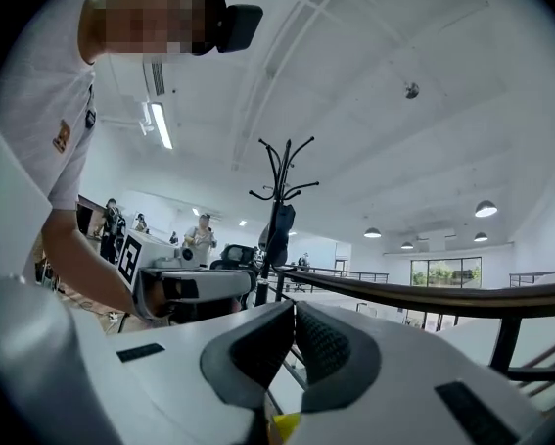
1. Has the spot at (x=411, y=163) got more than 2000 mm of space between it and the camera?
yep
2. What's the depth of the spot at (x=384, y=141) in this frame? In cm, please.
Looks like 285.6 cm.
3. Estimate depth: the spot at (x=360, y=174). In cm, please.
Roughly 410.9 cm.
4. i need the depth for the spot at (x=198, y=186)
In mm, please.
That's 4779 mm.
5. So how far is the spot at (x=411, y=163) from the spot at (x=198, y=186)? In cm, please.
666.4 cm or so.
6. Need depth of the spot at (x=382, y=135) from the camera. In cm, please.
274.0 cm from the camera.
